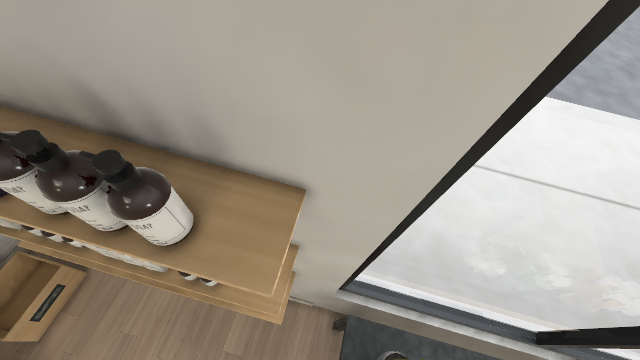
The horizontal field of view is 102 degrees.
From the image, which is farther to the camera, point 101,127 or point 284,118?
point 101,127

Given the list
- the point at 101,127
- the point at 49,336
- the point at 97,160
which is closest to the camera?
the point at 97,160

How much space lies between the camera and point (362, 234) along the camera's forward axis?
0.62 metres

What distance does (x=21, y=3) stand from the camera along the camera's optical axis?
12.49 inches

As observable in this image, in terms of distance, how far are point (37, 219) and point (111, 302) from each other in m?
1.66

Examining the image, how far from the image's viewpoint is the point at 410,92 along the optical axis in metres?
0.28

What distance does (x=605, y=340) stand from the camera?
100.8cm

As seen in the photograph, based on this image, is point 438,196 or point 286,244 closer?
point 286,244

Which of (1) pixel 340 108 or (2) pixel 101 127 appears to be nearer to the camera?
(1) pixel 340 108

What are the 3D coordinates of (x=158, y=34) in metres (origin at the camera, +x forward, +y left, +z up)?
(0.305, 0.189, 0.170)

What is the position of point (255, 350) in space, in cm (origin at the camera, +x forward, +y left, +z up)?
(159.9, 39.5, -104.5)

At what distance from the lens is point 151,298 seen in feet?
5.53

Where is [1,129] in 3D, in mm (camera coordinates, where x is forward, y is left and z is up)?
(508, 620, 98)

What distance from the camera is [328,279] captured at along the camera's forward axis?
1074 mm

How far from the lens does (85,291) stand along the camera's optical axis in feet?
5.47

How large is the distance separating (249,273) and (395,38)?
378 millimetres

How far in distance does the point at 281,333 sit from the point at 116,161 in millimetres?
1701

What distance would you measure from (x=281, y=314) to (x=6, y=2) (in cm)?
103.8

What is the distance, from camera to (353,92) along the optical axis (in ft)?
1.00

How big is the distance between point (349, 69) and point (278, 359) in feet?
5.92

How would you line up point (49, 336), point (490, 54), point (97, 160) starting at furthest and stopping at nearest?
point (49, 336)
point (97, 160)
point (490, 54)

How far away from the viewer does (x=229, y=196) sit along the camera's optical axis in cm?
48.4

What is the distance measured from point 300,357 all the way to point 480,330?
1030 mm
